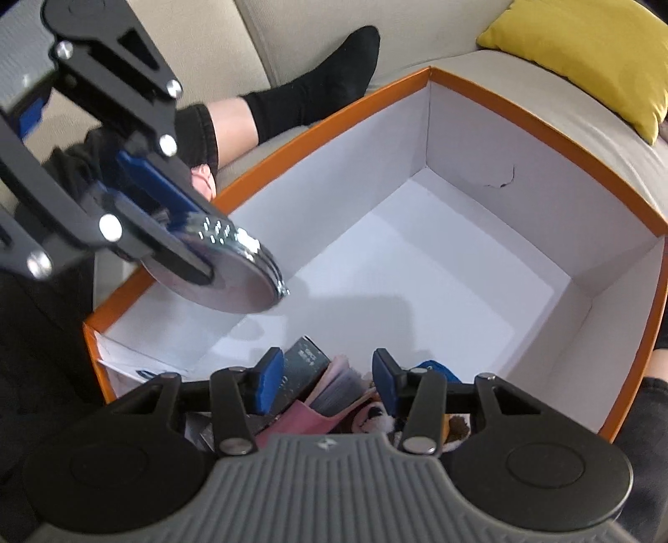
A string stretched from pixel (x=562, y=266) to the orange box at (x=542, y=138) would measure 11.4 cm.
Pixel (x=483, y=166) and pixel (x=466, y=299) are 11.0 cm apart.
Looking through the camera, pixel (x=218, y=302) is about 14.4 cm away.
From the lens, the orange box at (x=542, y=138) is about 15.9 cm away.
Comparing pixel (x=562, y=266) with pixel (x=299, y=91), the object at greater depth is pixel (x=299, y=91).
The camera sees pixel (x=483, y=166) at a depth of 22.4 cm.
